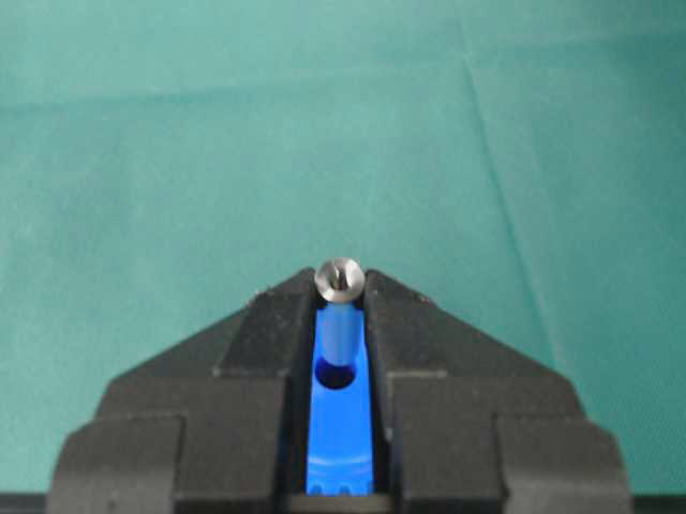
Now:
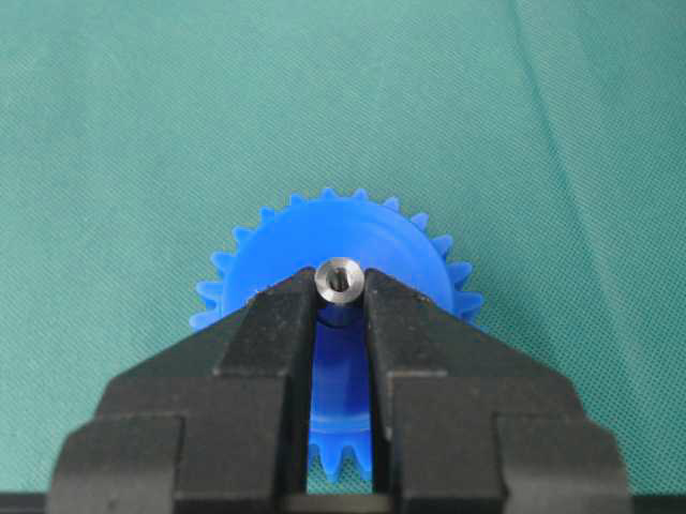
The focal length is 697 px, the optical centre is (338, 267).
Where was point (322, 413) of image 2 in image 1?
[321, 455]
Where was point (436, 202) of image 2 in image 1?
[417, 287]
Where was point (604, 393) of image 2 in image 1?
hidden
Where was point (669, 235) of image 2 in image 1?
[608, 315]
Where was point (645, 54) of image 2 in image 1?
[589, 165]
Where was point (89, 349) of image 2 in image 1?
hidden
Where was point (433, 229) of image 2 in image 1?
hidden
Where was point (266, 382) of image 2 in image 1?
on the gripper
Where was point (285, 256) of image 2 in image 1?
hidden
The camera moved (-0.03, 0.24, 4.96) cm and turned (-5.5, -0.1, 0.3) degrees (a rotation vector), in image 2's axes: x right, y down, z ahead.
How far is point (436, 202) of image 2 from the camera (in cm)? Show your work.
Same point in image 1: (417, 287)
Lens distortion: small
Without the rotation = (417, 287) rotated by (5.5, 0.1, -0.3) degrees = (418, 220)
Disparity in x = 418 − 436 = -18 px
Pixels from centre = 418 − 338 = 80 px
Depth = (focal length × move right − pixels from centre × move ahead) ÷ disparity = (697 × (-0.03) − 80 × 4.96) ÷ (-18) = (-20.91 − 396.8) ÷ (-18) = -417.71 ÷ (-18) = 23.2 cm
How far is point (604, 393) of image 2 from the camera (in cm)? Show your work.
Same point in image 1: hidden, so can't triangulate
Depth by eye ≈ 20.8 cm
